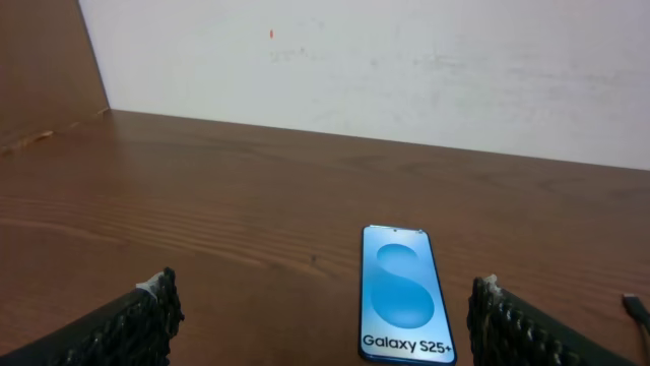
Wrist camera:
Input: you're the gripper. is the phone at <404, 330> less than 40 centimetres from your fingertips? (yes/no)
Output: yes
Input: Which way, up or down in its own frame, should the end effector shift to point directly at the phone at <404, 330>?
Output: down
